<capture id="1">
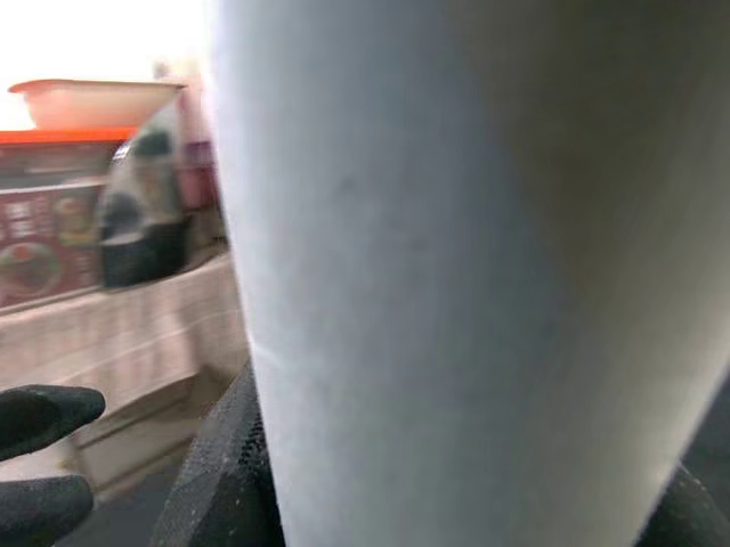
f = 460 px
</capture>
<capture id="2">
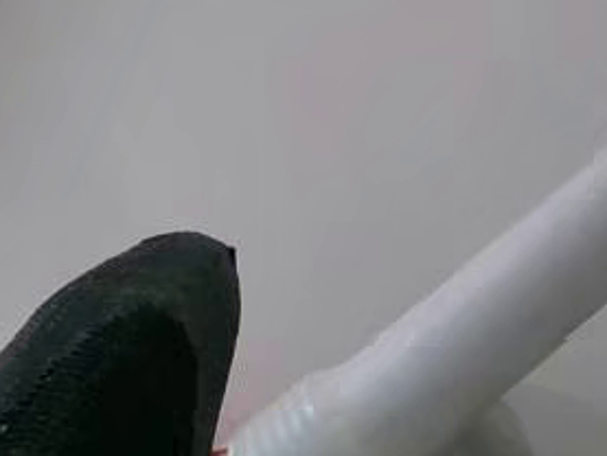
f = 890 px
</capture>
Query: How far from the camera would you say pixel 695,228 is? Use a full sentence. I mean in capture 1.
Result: Judging by eye, pixel 695,228 is 6.3 centimeters from the camera.
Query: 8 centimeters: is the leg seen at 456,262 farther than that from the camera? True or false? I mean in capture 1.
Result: False.
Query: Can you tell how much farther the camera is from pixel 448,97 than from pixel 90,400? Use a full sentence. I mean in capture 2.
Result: Compared with pixel 90,400, pixel 448,97 is farther from the lens by 76.9 centimeters.
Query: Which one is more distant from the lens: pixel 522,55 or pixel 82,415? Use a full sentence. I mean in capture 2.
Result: Of pixel 522,55 and pixel 82,415, the one sitting further away is pixel 522,55.
